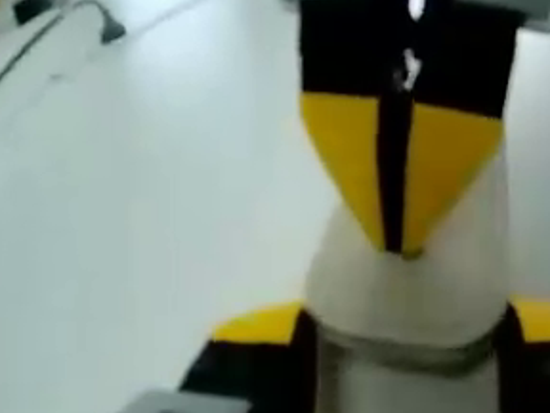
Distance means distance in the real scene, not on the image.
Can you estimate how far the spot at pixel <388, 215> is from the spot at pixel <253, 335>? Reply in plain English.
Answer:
As the crow flies, the spot at pixel <253, 335> to the spot at pixel <388, 215> is 1.9 in.
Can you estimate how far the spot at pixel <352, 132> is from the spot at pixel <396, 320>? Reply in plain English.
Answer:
As the crow flies, the spot at pixel <396, 320> to the spot at pixel <352, 132> is 2.0 in.
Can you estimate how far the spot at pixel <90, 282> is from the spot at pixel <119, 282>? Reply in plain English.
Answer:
As the crow flies, the spot at pixel <119, 282> to the spot at pixel <90, 282> is 0.6 in.
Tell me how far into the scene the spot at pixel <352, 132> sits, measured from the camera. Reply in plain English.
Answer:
The distance from the camera to the spot at pixel <352, 132> comes out to 3.7 in.
